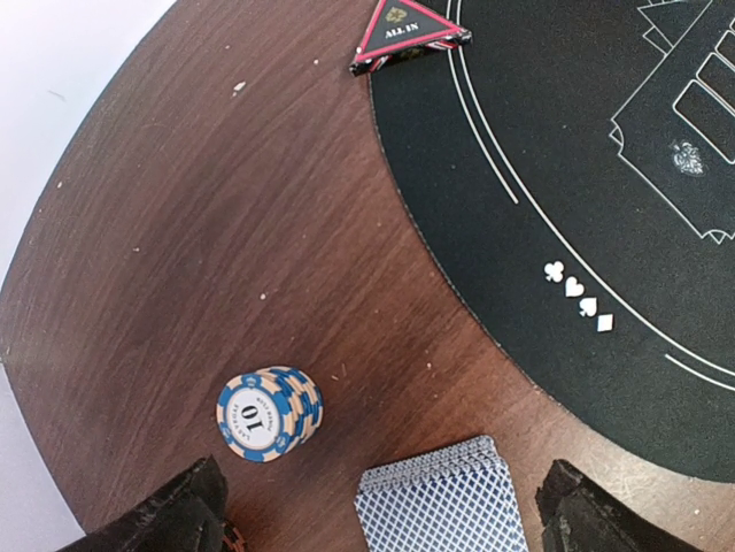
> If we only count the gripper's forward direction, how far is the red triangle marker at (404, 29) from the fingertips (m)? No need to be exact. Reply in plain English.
The gripper's remaining advance to be level with the red triangle marker at (404, 29) is 0.16 m.
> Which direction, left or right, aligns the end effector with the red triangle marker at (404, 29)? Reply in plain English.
Horizontally, the red triangle marker at (404, 29) is offset from the gripper to the right.
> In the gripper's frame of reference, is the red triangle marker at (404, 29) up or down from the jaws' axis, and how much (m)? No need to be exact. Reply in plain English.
The TCP, moving up or down in gripper coordinates to center on the red triangle marker at (404, 29), needs to go 0.14 m up.
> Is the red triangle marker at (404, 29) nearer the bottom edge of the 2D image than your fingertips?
No.
